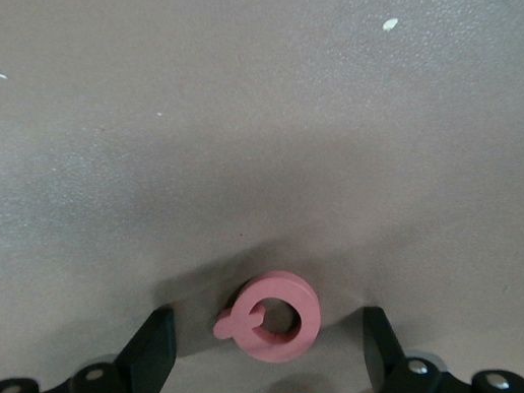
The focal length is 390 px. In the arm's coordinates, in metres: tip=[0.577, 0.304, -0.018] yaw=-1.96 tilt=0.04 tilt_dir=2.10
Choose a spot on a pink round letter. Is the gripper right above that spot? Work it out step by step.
Pink round letter: at (273, 317)
Spot straight below the gripper: (268, 321)
Offset right in the image ≈ 0.003 m
Offset up in the image ≈ 0.009 m
Image right, in the arm's axes = (cos(yaw), sin(yaw)) = (cos(-1.96), sin(-1.96)) = (-0.379, -0.925)
Image up, in the arm's axes = (-sin(yaw), cos(yaw)) = (0.925, -0.379)
Move = offset right × image right + offset up × image up = 0.003 × (-0.379, -0.925) + 0.009 × (0.925, -0.379) = (0.007, -0.006) m
Goal = tip + move = (0.577, 0.304) + (0.007, -0.006) = (0.584, 0.298) m
Distance to move = √(0.007² + (-0.006)²) = 0.009 m
Lined up (within 0.02 m)? 0.009 < 0.02, so yes
